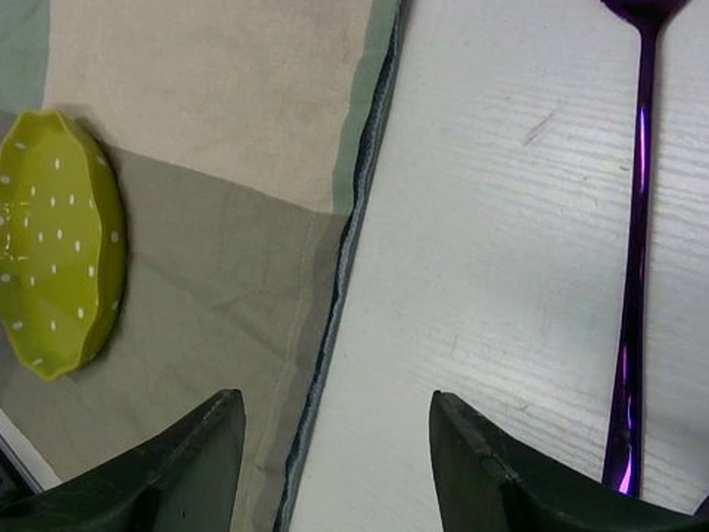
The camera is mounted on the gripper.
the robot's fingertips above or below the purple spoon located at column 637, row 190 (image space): below
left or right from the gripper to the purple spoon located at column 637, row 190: right
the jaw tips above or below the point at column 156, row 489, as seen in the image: above
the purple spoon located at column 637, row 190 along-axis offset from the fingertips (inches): 2.5
